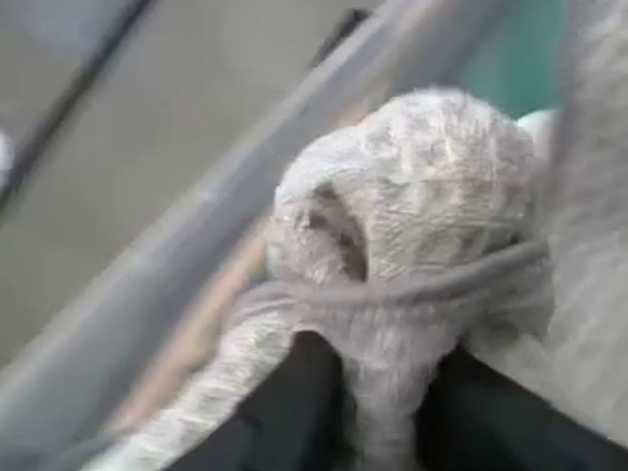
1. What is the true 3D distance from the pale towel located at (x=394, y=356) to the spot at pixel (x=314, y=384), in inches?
0.6 inches.
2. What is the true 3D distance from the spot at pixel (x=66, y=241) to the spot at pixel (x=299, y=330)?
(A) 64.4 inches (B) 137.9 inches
(A)
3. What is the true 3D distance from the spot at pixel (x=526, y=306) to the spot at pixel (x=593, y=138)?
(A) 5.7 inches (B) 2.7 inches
(B)
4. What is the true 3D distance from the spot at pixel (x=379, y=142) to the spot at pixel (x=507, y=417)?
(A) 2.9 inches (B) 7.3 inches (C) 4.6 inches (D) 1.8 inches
(D)
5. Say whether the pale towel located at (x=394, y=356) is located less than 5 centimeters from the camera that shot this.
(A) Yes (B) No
(B)
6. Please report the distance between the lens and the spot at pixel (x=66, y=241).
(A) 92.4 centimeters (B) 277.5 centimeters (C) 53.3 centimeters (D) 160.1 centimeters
(D)
